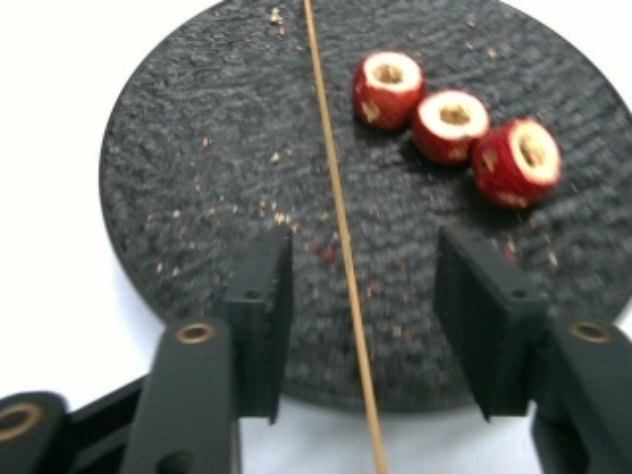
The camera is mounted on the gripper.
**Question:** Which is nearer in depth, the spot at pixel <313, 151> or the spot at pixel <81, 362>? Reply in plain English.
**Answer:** Between the spot at pixel <313, 151> and the spot at pixel <81, 362>, the lens is nearest to the spot at pixel <81, 362>.

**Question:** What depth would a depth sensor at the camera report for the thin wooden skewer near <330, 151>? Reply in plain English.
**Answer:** The estimated depth of the thin wooden skewer near <330, 151> from the camera is 17.4 cm.

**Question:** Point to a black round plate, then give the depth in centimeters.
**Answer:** <198, 149>, 17.0 cm

